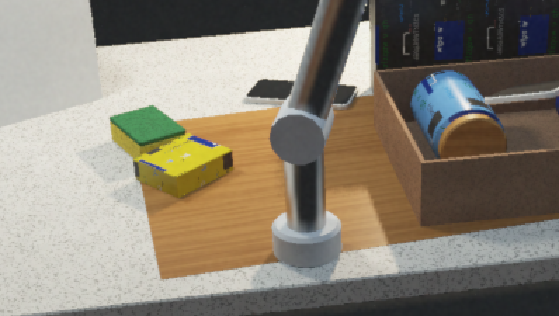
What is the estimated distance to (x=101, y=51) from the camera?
1.622 metres

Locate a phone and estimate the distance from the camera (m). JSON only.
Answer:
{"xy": [531, 91], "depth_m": 1.121}

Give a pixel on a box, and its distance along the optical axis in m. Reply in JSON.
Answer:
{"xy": [475, 2], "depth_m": 1.334}

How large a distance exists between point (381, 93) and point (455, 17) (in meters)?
0.177

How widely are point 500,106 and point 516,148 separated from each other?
4.01 inches

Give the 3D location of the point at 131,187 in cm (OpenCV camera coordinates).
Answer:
(-17.3, 3.4, 119.9)

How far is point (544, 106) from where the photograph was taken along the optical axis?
1.327m

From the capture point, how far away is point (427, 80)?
1.242m

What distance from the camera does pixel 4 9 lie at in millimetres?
1320

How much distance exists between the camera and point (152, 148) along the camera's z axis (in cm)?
123.9

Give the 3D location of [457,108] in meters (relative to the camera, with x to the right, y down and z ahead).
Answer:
(0.197, -0.055, 1.153)

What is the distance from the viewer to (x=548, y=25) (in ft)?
4.440

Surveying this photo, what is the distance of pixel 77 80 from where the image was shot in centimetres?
141.4

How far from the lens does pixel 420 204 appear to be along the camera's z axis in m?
1.075

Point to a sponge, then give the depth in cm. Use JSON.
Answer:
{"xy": [143, 129], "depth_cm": 126.0}
